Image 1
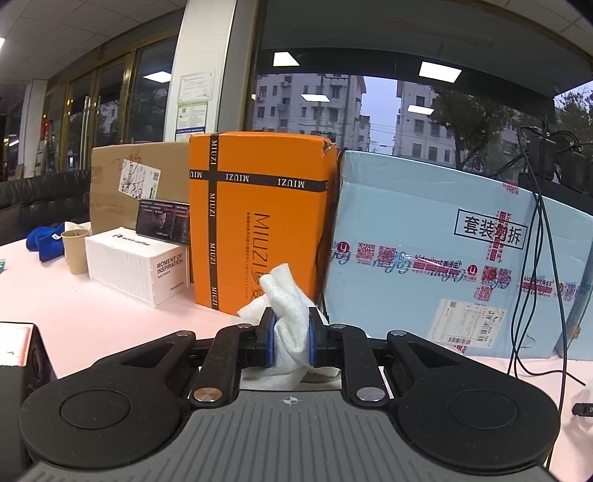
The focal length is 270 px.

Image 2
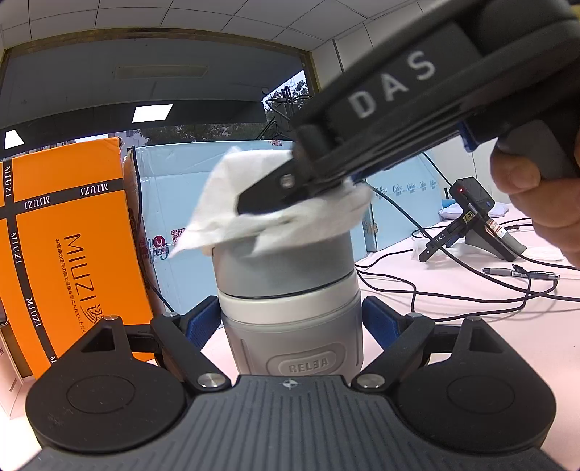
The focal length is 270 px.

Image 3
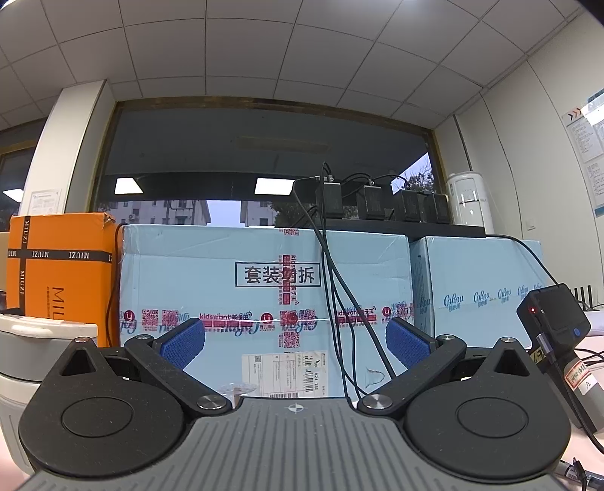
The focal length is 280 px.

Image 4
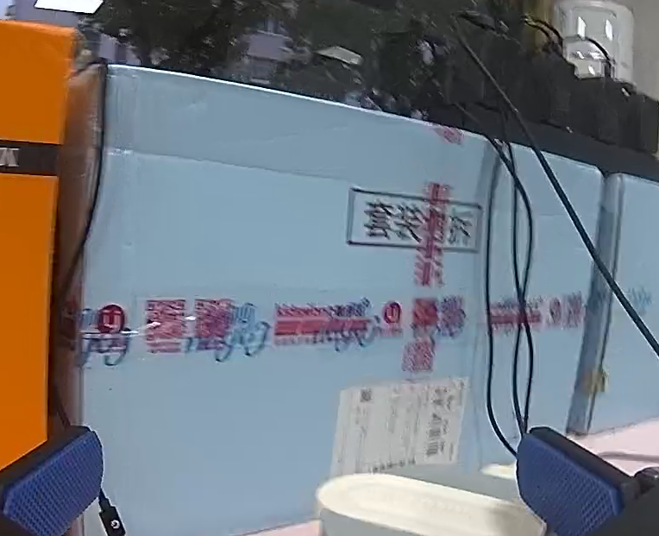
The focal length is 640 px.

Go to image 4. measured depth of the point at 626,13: 84.1 in
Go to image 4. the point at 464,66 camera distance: 21.5 in
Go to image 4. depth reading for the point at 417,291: 18.8 in
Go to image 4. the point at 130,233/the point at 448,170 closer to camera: The point at 130,233
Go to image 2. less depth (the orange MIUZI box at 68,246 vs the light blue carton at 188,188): The orange MIUZI box
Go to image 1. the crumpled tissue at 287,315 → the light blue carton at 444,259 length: 13.2 in
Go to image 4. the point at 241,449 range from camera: 15.8 in
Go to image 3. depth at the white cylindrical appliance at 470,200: 73.9 in
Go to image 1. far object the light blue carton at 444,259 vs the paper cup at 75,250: The paper cup
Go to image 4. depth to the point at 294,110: 15.5 in
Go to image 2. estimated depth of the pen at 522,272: 11.8 in
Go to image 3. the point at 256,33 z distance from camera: 62.8 in
